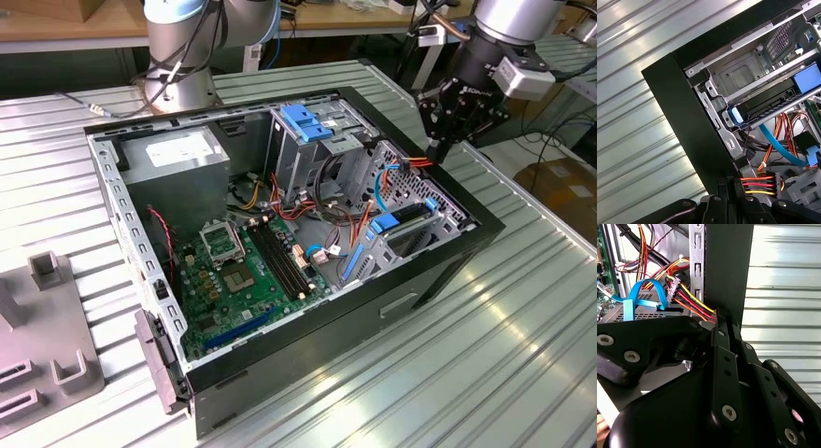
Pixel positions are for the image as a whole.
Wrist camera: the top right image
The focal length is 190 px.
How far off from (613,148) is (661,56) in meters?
0.202

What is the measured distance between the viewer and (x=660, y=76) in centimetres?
17.7

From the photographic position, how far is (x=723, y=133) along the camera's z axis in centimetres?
17.8

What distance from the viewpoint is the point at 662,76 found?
177 millimetres

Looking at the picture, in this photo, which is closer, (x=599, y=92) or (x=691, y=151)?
(x=691, y=151)

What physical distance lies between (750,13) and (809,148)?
0.423 feet

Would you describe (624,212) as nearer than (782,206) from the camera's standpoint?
No

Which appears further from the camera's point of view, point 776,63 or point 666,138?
point 666,138

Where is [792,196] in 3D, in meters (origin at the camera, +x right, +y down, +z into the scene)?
(0.130, 0.131, 0.277)

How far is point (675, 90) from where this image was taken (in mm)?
177

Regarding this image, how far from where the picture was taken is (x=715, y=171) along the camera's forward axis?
0.573 ft

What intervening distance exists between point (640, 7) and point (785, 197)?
0.427m

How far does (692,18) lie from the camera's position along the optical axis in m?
0.349

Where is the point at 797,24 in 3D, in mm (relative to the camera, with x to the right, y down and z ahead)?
(96, -95, 196)

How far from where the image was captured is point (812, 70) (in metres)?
0.180

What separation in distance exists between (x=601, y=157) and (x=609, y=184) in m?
0.055

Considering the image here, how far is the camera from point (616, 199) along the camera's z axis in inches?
14.38
